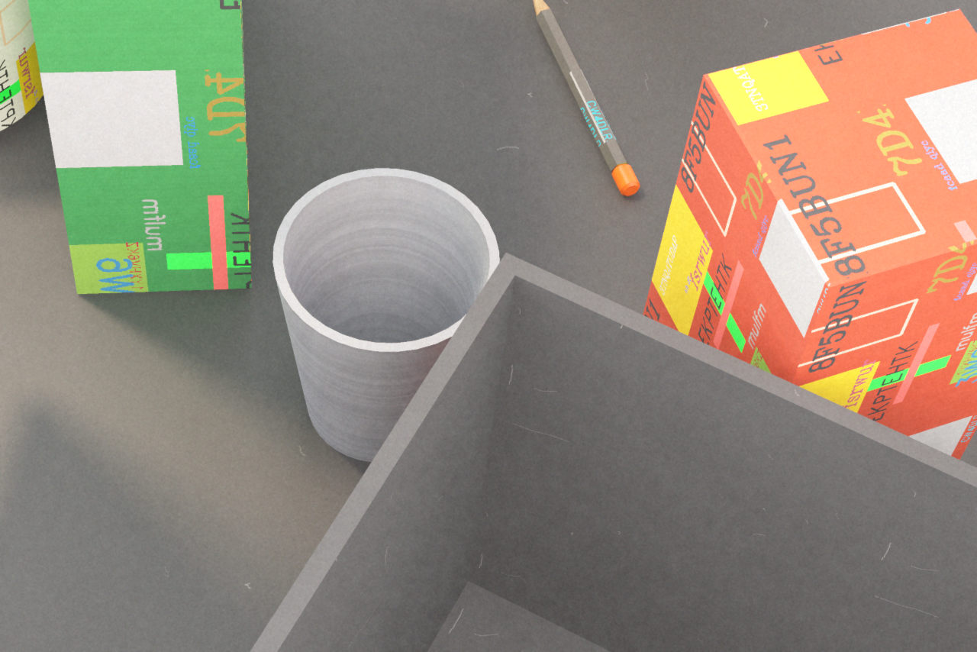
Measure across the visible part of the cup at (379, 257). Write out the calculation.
True size ≈ 7.7 cm
Edges: (300, 382), (431, 177)
Apparent size = √((431 − 300)² + (382 − 177)²) = 243 px
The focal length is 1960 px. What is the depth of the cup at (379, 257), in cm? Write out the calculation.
Distance from the camera = focal length × true size ÷ apparent size = 1960 × 7.7 ÷ 243 = 62.1 cm
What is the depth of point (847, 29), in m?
0.772
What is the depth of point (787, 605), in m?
0.540
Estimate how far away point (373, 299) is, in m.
0.651
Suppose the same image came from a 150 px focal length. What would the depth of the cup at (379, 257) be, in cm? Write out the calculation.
Distance from the camera = focal length × true size ÷ apparent size = 150 × 7.7 ÷ 243 = 4.8 cm
